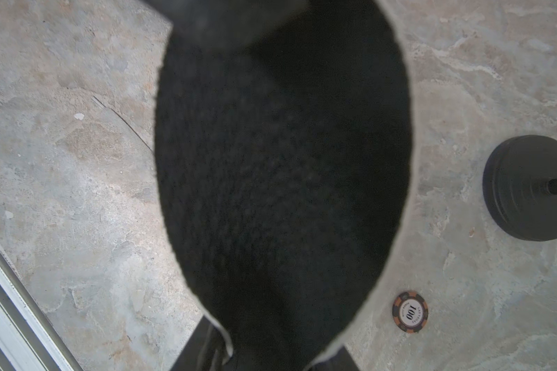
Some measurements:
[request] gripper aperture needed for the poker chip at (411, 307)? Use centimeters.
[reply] 4.1 centimeters.
